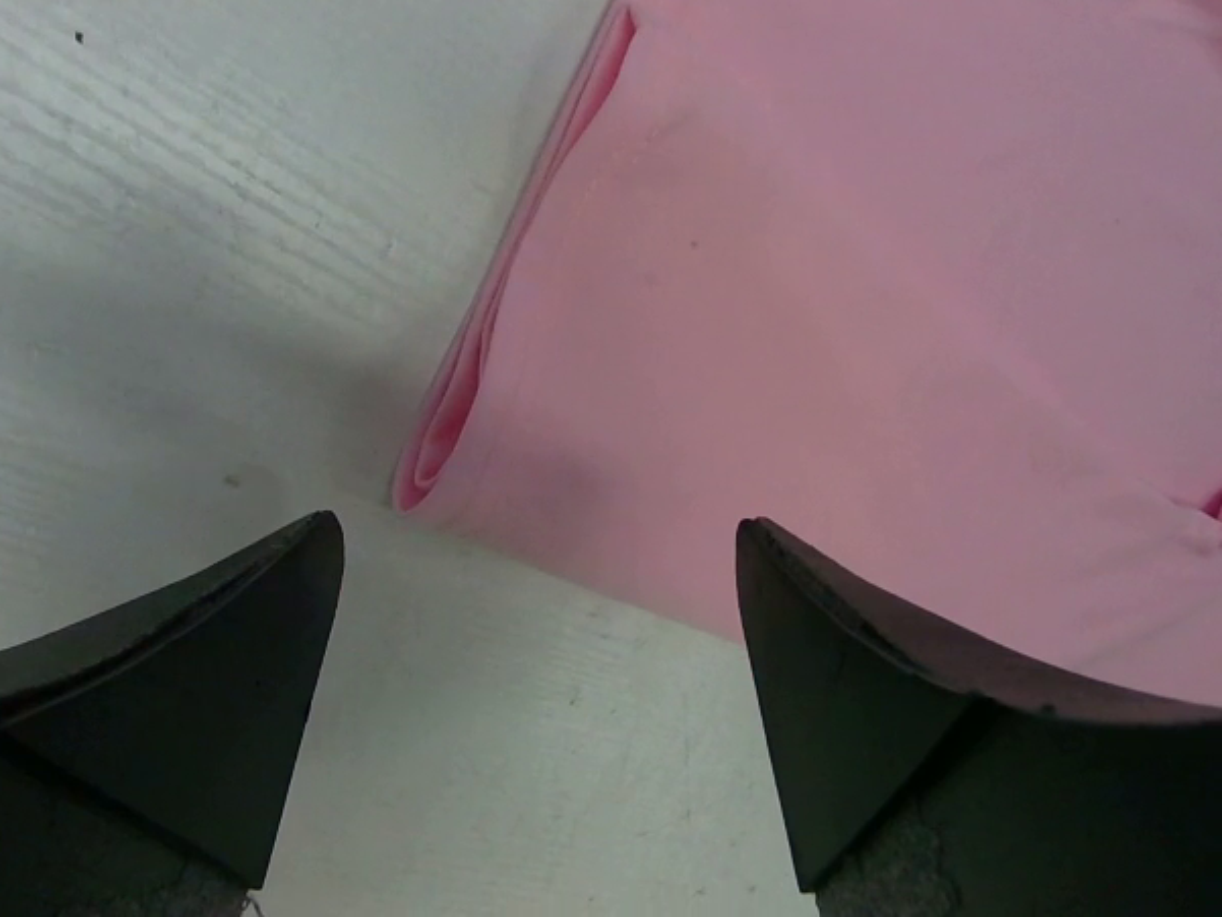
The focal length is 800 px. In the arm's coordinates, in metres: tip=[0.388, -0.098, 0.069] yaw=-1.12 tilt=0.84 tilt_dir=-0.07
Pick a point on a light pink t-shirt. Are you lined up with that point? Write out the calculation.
Light pink t-shirt: pixel (877, 269)
Where the gripper would land if it went straight down: (444, 474)
Error right in the picture ≈ 0.140 m
Error up in the picture ≈ 0.052 m
Picture right, in the arm's axes = (cos(yaw), sin(yaw)) = (cos(-1.12), sin(-1.12)) = (0.436, -0.900)
Picture up, in the arm's axes = (-sin(yaw), cos(yaw)) = (0.900, 0.436)
Move = error right × picture right + error up × picture up = 0.140 × (0.436, -0.900) + 0.052 × (0.900, 0.436) = (0.108, -0.103) m
New position = tip + move = (0.388, -0.098) + (0.108, -0.103) = (0.496, -0.201) m
Length of the move = √(0.108² + (-0.103)²) = 0.149 m
Lined up (within 0.02 m)? 0.149 ≥ 0.02, so no
